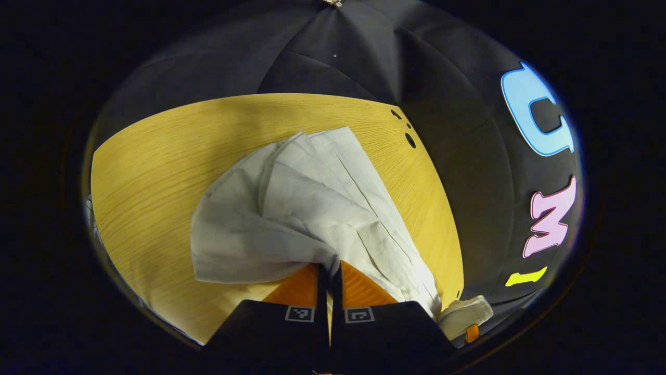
1. How far into the scene is point (345, 300), counting from the camera? [inches] Answer in a sentence.
I'd estimate 2.9 inches.
2. How far into the scene is point (290, 235), counting from the camera? [inches] Answer in a sentence.
I'd estimate 4.8 inches.
3. How far into the scene is point (380, 137), counting from the camera? [inches] Answer in a sentence.
I'd estimate 11.6 inches.
4. How far into the scene is point (319, 132), counting from the camera? [inches] Answer in a sentence.
I'd estimate 7.6 inches.
5. How far into the scene is point (364, 311), counting from the camera? [inches] Answer in a sentence.
I'd estimate 2.2 inches.
6. How far into the scene is point (203, 261), counting from the camera? [inches] Answer in a sentence.
I'd estimate 3.1 inches.
7. Distance of point (245, 145) from camera < 9 inches? Return a boolean.
true
